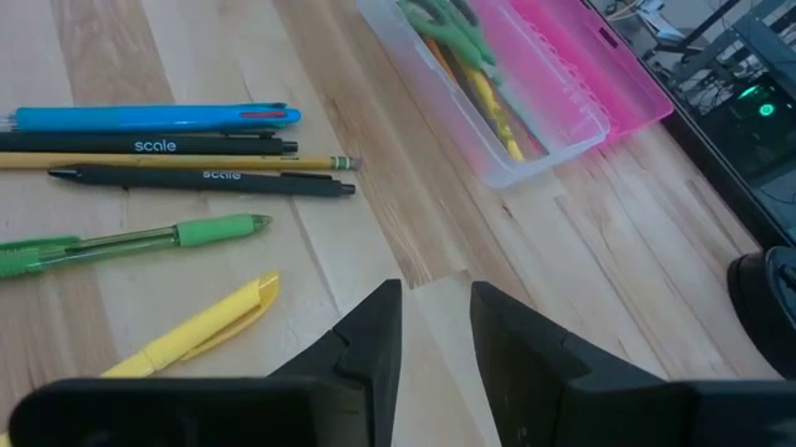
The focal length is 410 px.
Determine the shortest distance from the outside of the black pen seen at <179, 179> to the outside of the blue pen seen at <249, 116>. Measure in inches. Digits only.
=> 0.7
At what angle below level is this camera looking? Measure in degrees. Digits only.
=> 52
